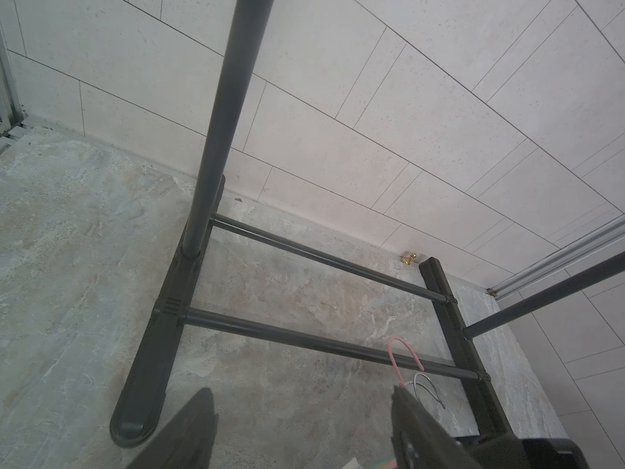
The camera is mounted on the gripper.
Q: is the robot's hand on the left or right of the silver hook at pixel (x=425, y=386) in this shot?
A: left
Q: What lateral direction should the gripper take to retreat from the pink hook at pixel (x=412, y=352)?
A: left
